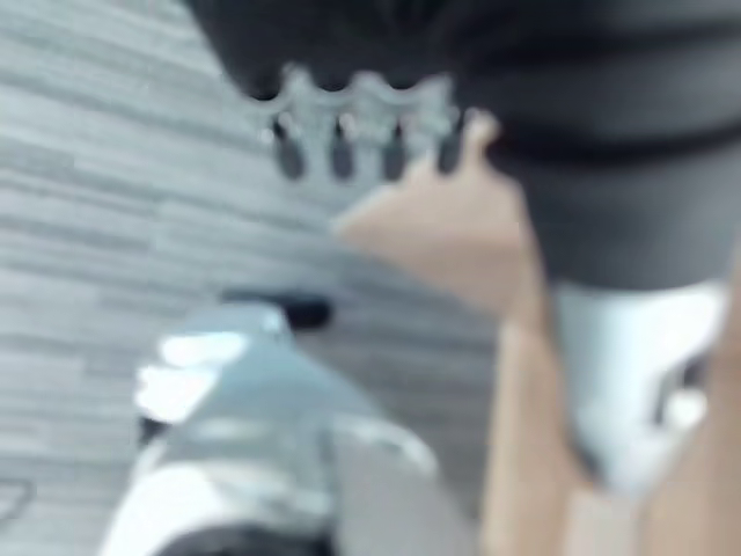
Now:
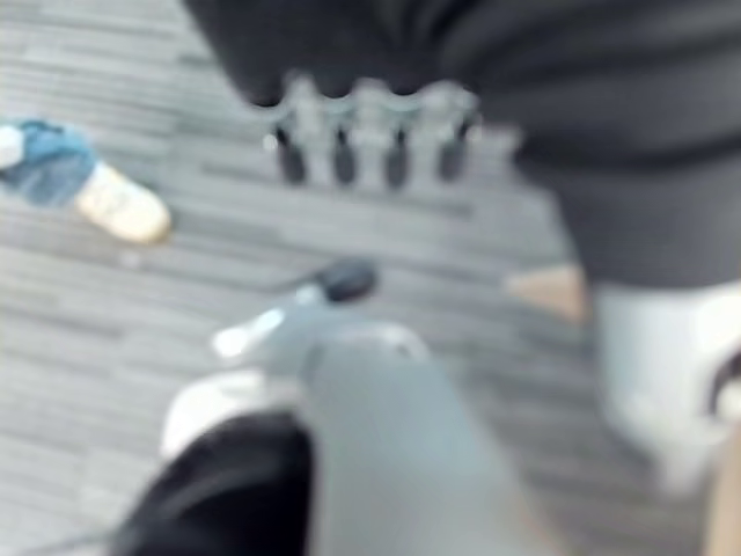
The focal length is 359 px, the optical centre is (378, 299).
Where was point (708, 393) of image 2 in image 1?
moved
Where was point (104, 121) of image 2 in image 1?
out of view
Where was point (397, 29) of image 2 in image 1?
on the gripper
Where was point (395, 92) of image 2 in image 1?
on the gripper
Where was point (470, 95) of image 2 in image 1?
moved
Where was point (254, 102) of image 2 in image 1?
on the gripper
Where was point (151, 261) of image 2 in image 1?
out of view
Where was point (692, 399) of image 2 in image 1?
moved
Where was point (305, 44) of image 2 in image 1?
on the gripper
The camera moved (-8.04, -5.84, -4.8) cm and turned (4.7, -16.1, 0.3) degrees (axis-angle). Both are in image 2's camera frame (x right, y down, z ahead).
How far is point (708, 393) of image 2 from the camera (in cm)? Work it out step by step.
In image 1: it moved, so can't triangulate
Depth: about 16.6 cm
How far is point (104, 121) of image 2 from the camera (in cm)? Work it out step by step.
In image 1: out of view, so can't triangulate
Depth: about 66.3 cm
